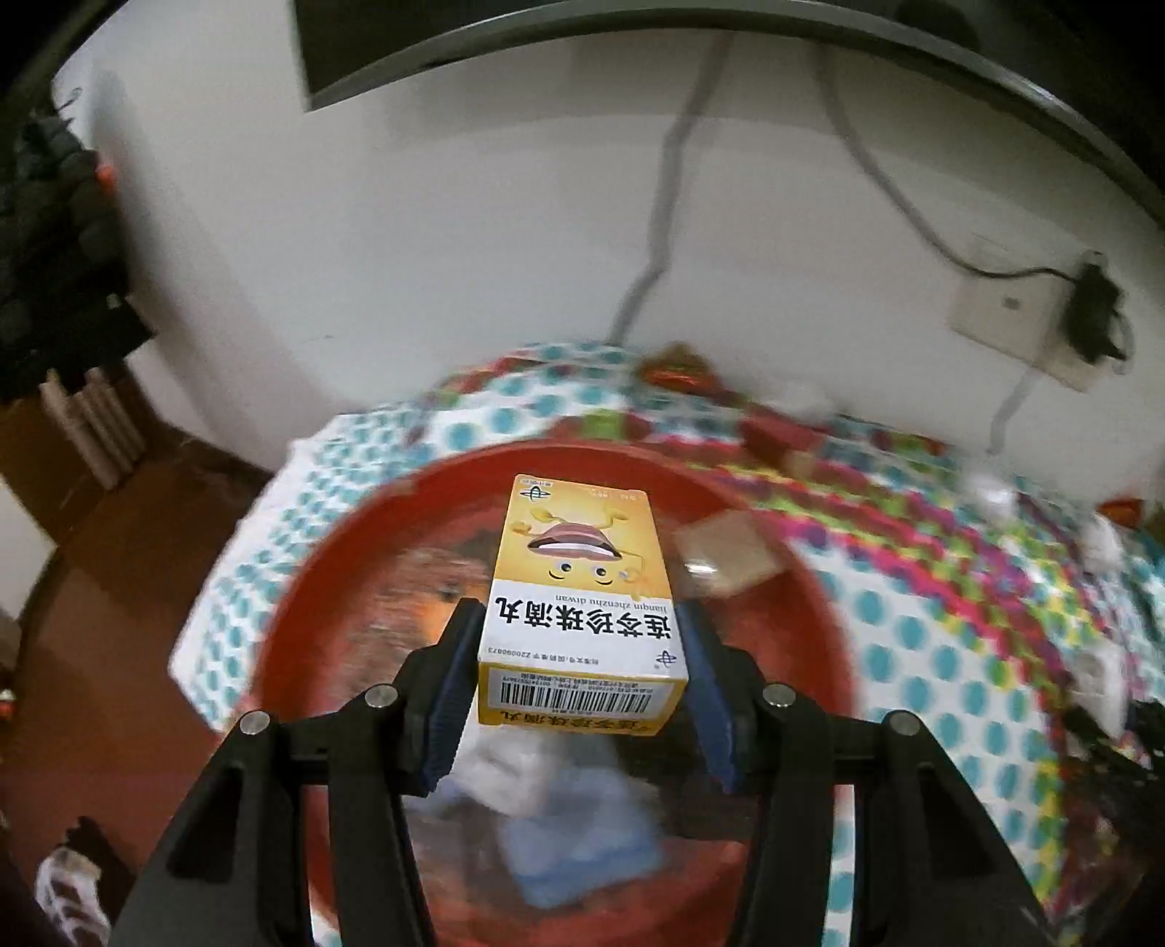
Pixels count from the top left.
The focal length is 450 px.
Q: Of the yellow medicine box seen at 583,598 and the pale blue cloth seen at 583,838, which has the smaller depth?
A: In the depth comparison of the yellow medicine box seen at 583,598 and the pale blue cloth seen at 583,838, the closer one is the yellow medicine box.
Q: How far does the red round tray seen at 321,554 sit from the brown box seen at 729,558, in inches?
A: The distance separating the brown box seen at 729,558 and the red round tray seen at 321,554 is roughly 9.6 in.
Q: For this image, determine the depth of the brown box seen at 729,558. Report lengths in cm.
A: Relative to the camera, the brown box seen at 729,558 sits at a depth of 22.1 cm.
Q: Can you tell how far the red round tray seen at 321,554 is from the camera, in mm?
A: The red round tray seen at 321,554 sits 252 mm from the camera.
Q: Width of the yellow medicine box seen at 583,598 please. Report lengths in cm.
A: The true width of the yellow medicine box seen at 583,598 is 4.8 cm.
